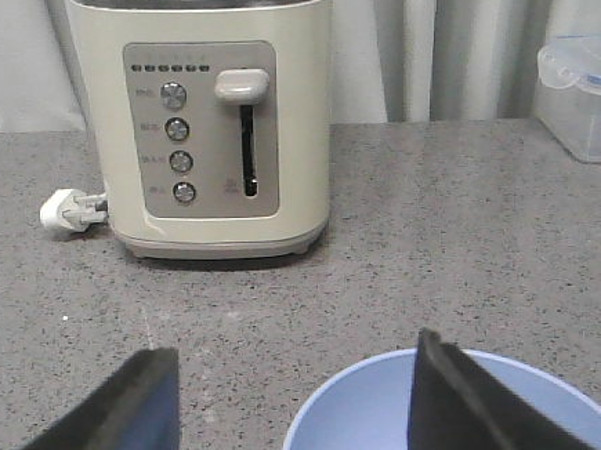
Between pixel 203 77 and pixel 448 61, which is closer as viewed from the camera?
pixel 203 77

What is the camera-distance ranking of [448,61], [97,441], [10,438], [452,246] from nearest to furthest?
[97,441]
[10,438]
[452,246]
[448,61]

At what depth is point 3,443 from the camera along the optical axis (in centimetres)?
32.8

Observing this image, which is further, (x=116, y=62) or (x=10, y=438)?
(x=116, y=62)

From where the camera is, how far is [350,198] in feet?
1.756

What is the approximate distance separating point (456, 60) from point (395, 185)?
0.617ft

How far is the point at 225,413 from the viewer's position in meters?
0.343

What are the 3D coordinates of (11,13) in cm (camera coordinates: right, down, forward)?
(-25.6, -18.8, 60.5)

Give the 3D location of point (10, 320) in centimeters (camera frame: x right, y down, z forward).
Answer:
(-17.5, 5.8, 40.9)

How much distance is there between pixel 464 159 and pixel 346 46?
15.3 cm

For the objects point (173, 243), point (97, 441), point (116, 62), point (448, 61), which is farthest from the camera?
point (448, 61)

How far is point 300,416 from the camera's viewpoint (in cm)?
26.5

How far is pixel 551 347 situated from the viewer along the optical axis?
38.2cm

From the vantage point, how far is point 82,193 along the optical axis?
48.9 centimetres

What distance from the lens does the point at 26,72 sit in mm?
633

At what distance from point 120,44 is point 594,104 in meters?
0.378

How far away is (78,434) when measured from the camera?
0.083 m

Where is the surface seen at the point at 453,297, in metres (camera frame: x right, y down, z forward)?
(0.095, 0.045, 0.422)

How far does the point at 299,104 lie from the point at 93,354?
0.604 feet

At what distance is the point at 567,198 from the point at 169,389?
1.582 ft

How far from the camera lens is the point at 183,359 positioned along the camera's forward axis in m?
0.377

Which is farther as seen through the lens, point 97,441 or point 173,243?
point 173,243
